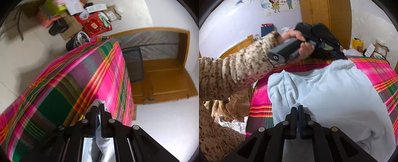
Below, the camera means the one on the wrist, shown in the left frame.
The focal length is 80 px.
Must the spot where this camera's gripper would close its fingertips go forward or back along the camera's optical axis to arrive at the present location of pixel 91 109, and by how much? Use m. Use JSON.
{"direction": "back", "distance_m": 0.025}

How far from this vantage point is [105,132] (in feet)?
0.222

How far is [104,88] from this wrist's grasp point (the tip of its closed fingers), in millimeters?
53

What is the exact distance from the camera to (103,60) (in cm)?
18.4

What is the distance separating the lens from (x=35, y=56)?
52.6cm

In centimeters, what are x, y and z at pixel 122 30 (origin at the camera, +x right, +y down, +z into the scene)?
(33.9, -77.9, 85.5)

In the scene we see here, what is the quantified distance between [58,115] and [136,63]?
2.843ft

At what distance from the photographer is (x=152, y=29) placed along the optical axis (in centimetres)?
66.1

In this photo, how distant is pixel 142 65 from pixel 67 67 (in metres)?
0.870

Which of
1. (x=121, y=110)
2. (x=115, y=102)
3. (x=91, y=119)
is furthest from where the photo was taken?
(x=121, y=110)

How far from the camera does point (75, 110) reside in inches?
3.66

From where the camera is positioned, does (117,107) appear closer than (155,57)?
Yes

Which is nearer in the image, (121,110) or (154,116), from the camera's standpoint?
(121,110)

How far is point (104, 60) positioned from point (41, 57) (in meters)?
0.750

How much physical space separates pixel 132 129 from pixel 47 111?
88 mm

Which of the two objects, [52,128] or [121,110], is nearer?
[52,128]

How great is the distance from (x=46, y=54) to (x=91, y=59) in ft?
2.597

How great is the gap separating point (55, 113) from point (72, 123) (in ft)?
0.089

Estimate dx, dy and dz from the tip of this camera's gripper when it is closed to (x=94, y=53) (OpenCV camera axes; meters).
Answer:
(-0.010, -0.103, 0.026)

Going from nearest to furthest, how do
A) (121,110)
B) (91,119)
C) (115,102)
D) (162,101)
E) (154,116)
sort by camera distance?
(91,119) < (115,102) < (121,110) < (162,101) < (154,116)

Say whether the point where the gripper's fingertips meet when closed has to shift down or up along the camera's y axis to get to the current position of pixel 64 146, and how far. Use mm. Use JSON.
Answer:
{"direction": "down", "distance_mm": 22}

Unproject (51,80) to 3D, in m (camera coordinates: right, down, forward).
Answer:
(-0.056, -0.005, 0.078)

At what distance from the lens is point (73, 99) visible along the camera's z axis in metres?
0.094

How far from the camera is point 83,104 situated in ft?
0.357

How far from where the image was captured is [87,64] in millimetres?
129

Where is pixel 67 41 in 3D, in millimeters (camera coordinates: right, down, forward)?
(-443, -605, 871)

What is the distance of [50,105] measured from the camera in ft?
0.214
